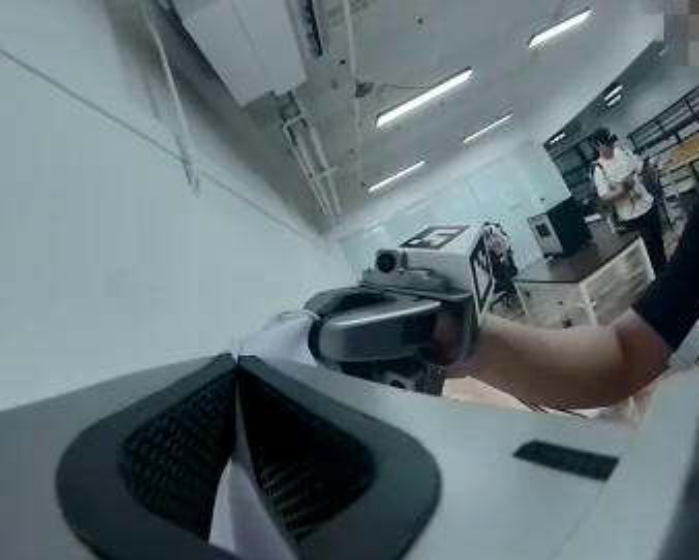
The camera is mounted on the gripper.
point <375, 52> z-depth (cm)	277
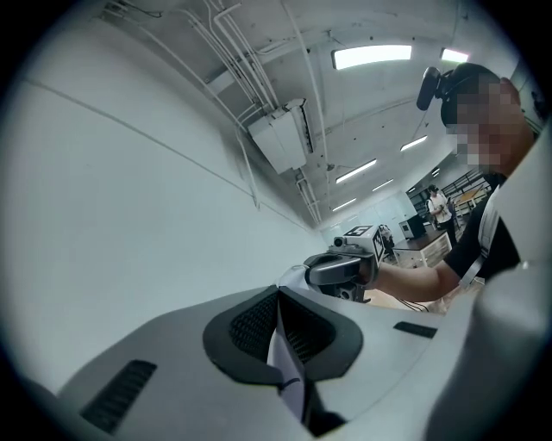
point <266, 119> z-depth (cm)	130
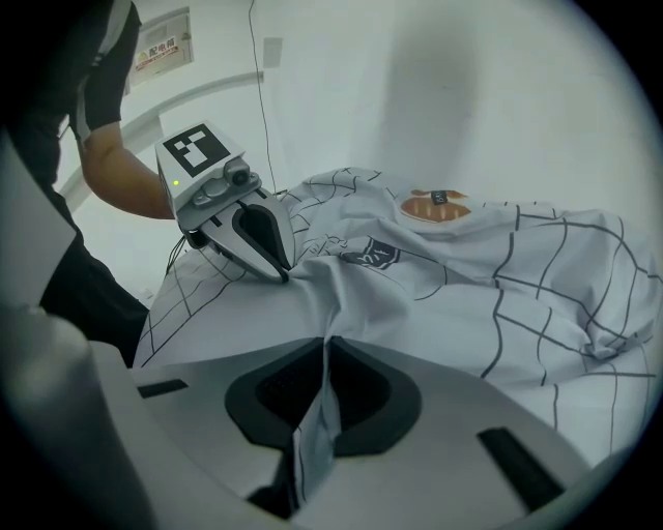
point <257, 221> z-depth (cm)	18
